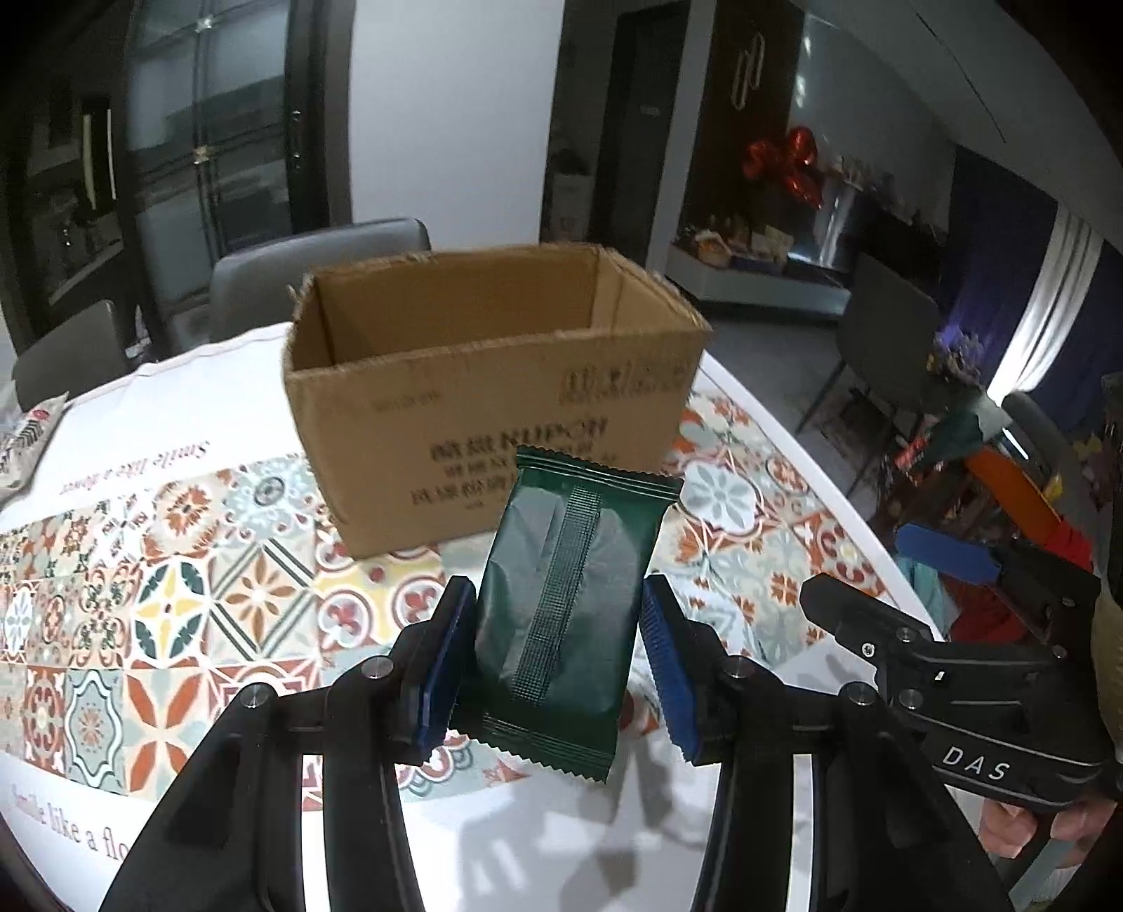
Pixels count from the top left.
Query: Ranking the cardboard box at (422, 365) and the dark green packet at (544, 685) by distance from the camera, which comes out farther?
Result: I'd go with the cardboard box.
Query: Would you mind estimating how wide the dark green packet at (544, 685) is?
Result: Somewhere near 4.3 centimetres.
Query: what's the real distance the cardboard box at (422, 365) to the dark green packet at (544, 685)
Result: It's about 14.2 centimetres.
